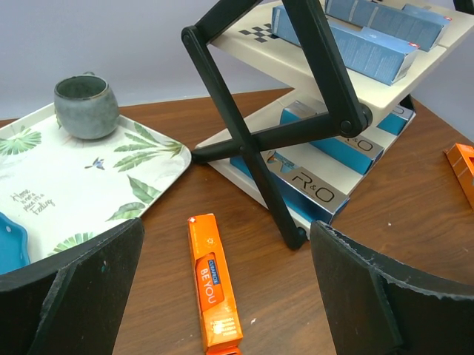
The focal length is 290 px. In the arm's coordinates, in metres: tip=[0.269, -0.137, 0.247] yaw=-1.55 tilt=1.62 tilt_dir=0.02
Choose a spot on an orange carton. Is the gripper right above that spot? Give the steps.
Orange carton: pixel (221, 328)
Going straight down, the gripper lands at: (212, 342)
Gap right in the image ≈ 0.008 m
Gap up in the image ≈ 0.013 m
Image right, in the arm's axes = (cos(yaw), sin(yaw)) = (cos(-1.55), sin(-1.55)) = (0.021, -1.000)
Image up, in the arm's axes = (-sin(yaw), cos(yaw)) = (1.000, 0.021)
Move = gap right * image right + gap up * image up = 0.008 * (0.021, -1.000) + 0.013 * (1.000, 0.021) = (0.013, -0.008) m
New position = tip + move = (0.269, -0.137) + (0.013, -0.008) = (0.282, -0.145) m
Length of the move = sqrt(0.013^2 + (-0.008)^2) = 0.015 m
Lined up (within 0.02 m)? 0.015 < 0.02, so yes
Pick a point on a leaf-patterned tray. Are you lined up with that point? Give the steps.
Leaf-patterned tray: pixel (68, 188)
Going straight down, the gripper lands at: (212, 342)
Gap right in the image ≈ -0.226 m
Gap up in the image ≈ 0.207 m
Image right, in the arm's axes = (cos(yaw), sin(yaw)) = (cos(-1.55), sin(-1.55)) = (0.021, -1.000)
Image up, in the arm's axes = (-sin(yaw), cos(yaw)) = (1.000, 0.021)
Move = gap right * image right + gap up * image up = -0.226 * (0.021, -1.000) + 0.207 * (1.000, 0.021) = (0.202, 0.230) m
New position = tip + move = (0.269, -0.137) + (0.202, 0.230) = (0.471, 0.093) m
Length of the move = sqrt(0.202^2 + 0.230^2) = 0.306 m
Lined up (within 0.02 m)? 0.306 >= 0.02, so no
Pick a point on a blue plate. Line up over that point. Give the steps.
Blue plate: pixel (13, 236)
Going straight down, the gripper lands at: (212, 342)
Gap right in the image ≈ -0.248 m
Gap up in the image ≈ 0.111 m
Image right, in the arm's axes = (cos(yaw), sin(yaw)) = (cos(-1.55), sin(-1.55)) = (0.021, -1.000)
Image up, in the arm's axes = (-sin(yaw), cos(yaw)) = (1.000, 0.021)
Move = gap right * image right + gap up * image up = -0.248 * (0.021, -1.000) + 0.111 * (1.000, 0.021) = (0.106, 0.250) m
New position = tip + move = (0.269, -0.137) + (0.106, 0.250) = (0.375, 0.113) m
Length of the move = sqrt(0.106^2 + 0.250^2) = 0.272 m
Already lined up (within 0.02 m)? 0.272 >= 0.02, so no
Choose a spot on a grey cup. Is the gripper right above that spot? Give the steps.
Grey cup: pixel (86, 106)
Going straight down, the gripper lands at: (212, 342)
Gap right in the image ≈ -0.216 m
Gap up in the image ≈ 0.309 m
Image right, in the arm's axes = (cos(yaw), sin(yaw)) = (cos(-1.55), sin(-1.55)) = (0.021, -1.000)
Image up, in the arm's axes = (-sin(yaw), cos(yaw)) = (1.000, 0.021)
Move = gap right * image right + gap up * image up = -0.216 * (0.021, -1.000) + 0.309 * (1.000, 0.021) = (0.304, 0.222) m
New position = tip + move = (0.269, -0.137) + (0.304, 0.222) = (0.573, 0.085) m
Length of the move = sqrt(0.304^2 + 0.222^2) = 0.376 m
Lined up (within 0.02 m)? 0.376 >= 0.02, so no
